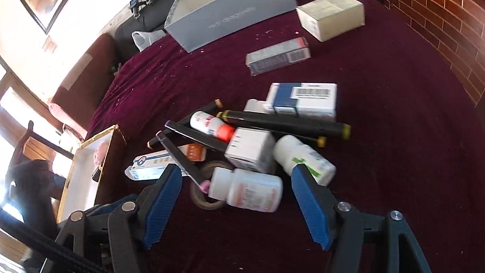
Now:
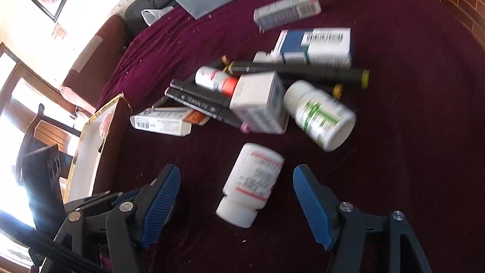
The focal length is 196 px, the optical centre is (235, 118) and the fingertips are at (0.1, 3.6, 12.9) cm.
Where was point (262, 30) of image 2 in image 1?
[253, 73]
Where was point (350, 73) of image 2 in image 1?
[333, 127]
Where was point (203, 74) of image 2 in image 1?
[198, 120]
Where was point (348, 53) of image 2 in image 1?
[333, 108]
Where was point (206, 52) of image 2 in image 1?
[199, 91]
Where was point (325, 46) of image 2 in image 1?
[312, 101]
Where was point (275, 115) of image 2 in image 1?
[265, 168]
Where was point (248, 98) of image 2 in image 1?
[241, 152]
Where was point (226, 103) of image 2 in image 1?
[220, 149]
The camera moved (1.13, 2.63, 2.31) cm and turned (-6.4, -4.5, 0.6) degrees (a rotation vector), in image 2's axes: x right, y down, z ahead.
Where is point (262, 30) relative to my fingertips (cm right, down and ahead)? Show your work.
Match in image 1: (253, 73)
Lens distortion: too large to triangulate
Estimated depth ≈ 26.2 cm
Right of the camera ≈ 3.8 cm
Down from the camera ≈ -12.8 cm
Offset = (right, down, depth) - fingertips = (3.8, -12.8, 26.2) - (0.1, 3.6, 12.9) = (3.7, -16.4, 13.3) cm
Between the fingers? no
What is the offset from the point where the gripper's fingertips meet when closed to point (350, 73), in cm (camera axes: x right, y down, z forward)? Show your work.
Match in image 1: (333, 127)
Lens distortion: too large to triangulate
Estimated depth ≈ 13.8 cm
Right of the camera ≈ 9.5 cm
Down from the camera ≈ -3.7 cm
Offset = (right, down, depth) - fingertips = (9.5, -3.7, 13.8) - (0.1, 3.6, 12.9) = (9.4, -7.3, 0.9) cm
Between the fingers? no
